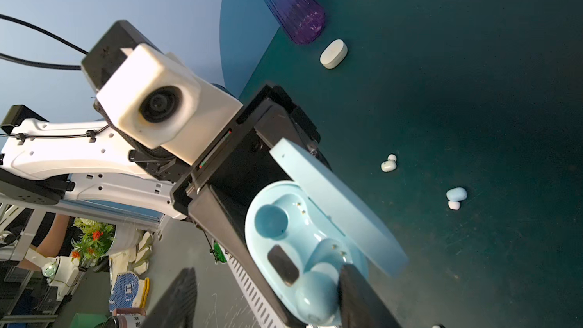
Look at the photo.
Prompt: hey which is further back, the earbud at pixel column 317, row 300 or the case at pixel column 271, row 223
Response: case

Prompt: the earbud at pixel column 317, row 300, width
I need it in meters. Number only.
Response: 0.015

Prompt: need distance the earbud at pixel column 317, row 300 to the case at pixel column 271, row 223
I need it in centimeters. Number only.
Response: 3.3

